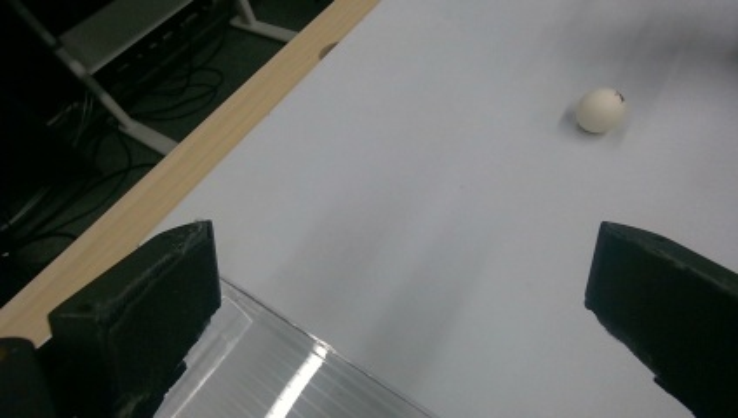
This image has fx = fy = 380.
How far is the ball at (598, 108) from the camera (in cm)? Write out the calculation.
Physical size: about 4.1 cm
Edges: (590, 90), (610, 131)
Size in pixels = sqrt((610 - 590)^2 + (131 - 90)^2) = 46 px
Distance = focal length * physical size / size in pixels = 380 * 4.1 / 46 = 33.9 cm
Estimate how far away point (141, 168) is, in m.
1.470
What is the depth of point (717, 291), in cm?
6.0
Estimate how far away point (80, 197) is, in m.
1.443
